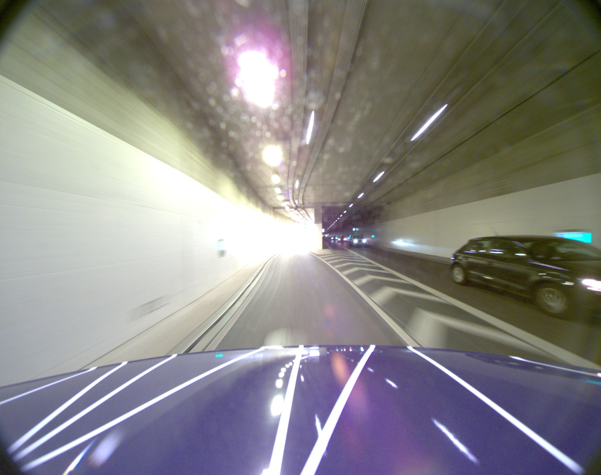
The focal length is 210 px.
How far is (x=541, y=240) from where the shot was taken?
7.19 m

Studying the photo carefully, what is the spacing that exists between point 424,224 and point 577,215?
9323 mm

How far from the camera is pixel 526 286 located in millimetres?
4239

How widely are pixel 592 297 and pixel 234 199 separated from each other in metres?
10.4

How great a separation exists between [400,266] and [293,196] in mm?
10140

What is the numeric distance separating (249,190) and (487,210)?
12.7 meters

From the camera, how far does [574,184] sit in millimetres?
6262

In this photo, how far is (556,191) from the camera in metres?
6.75

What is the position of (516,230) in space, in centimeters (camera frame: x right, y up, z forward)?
(829, 34, 813)

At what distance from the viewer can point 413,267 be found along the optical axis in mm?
11834

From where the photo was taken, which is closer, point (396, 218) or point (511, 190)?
point (511, 190)

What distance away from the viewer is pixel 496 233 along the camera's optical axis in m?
9.06

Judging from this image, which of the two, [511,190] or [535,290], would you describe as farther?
[511,190]

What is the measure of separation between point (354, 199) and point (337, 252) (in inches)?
293

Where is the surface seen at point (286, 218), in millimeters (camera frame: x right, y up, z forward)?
(-2399, 3485, 34368)

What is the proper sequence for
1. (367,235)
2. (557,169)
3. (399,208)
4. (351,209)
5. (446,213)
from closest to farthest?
(557,169) → (446,213) → (399,208) → (351,209) → (367,235)

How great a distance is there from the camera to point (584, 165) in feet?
19.7

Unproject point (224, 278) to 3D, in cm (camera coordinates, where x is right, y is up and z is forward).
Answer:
(-285, -144, 777)

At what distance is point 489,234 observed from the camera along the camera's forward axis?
9.46m

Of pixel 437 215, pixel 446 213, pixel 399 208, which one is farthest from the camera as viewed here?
pixel 399 208

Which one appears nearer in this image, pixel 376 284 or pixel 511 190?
pixel 376 284

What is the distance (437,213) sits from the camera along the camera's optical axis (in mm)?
13749

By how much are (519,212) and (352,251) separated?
53.3ft
